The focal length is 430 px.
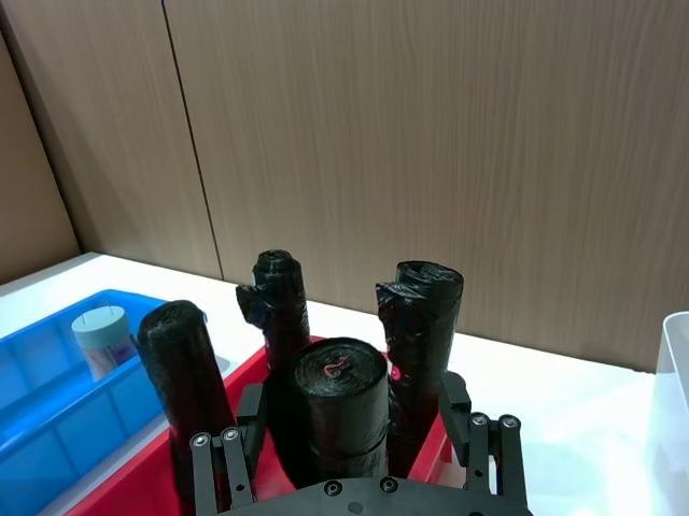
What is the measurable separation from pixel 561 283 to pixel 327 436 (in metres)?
0.33

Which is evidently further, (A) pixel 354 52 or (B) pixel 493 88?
(A) pixel 354 52

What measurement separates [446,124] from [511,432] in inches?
13.71

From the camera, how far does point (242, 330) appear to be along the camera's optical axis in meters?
0.56

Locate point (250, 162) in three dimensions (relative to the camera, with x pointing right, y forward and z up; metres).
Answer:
(-0.125, 0.572, 0.129)

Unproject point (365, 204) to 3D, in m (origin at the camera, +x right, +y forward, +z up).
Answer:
(0.027, 0.505, 0.064)

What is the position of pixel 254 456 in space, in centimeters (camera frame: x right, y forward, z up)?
(-2.9, 13.8, -6.5)

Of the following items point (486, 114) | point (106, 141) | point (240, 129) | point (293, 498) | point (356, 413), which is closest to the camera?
point (293, 498)

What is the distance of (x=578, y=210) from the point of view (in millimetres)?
389

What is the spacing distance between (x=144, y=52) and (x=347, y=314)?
46.4 cm

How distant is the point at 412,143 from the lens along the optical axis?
0.45 meters

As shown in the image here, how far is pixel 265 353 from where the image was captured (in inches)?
14.71

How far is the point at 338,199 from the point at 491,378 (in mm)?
266

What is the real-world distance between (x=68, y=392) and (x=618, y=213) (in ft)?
1.90

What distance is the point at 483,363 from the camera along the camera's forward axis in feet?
1.48

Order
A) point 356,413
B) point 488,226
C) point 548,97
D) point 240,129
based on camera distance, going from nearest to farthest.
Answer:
point 356,413
point 548,97
point 488,226
point 240,129

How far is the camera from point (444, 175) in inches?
17.39

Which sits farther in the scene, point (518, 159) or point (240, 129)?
point (240, 129)

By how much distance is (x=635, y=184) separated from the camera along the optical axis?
358 mm

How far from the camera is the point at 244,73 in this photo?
52.1 centimetres

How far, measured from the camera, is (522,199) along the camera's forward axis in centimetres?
41.1

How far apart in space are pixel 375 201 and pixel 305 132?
0.12 metres

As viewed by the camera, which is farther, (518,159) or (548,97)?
(518,159)
